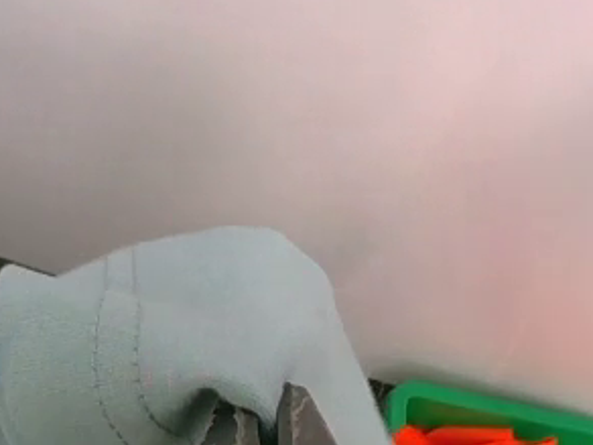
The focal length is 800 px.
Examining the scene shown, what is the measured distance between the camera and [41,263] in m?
0.54

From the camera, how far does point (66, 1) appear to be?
346 millimetres

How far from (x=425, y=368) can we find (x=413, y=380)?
3.3 cm

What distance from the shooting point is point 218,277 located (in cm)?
15.3

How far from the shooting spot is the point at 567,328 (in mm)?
486

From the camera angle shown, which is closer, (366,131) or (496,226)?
(366,131)

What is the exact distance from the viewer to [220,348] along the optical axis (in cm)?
13.5

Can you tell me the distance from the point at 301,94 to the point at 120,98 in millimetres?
91

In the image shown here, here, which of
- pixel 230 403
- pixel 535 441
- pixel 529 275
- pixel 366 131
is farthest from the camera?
pixel 535 441

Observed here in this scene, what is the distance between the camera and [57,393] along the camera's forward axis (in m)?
0.14

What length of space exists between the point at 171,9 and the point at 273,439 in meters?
0.26

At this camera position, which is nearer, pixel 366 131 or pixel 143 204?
pixel 366 131

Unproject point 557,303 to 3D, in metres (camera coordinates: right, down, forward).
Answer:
(0.152, 0.048, 0.465)

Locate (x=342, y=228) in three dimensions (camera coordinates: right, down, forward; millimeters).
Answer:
(25, 4, 446)

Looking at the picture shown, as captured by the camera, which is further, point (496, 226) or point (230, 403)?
point (496, 226)

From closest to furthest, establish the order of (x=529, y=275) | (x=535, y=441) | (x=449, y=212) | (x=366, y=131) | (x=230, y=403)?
1. (x=230, y=403)
2. (x=366, y=131)
3. (x=449, y=212)
4. (x=529, y=275)
5. (x=535, y=441)

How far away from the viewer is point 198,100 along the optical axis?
382mm

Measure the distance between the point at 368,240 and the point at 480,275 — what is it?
6.8 cm

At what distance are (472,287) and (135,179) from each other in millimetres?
204

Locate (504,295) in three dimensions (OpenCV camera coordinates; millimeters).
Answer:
(122, 44, 469)

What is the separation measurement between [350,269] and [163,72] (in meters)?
0.17

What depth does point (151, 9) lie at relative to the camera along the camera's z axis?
1.120 ft

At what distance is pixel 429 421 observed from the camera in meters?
0.55
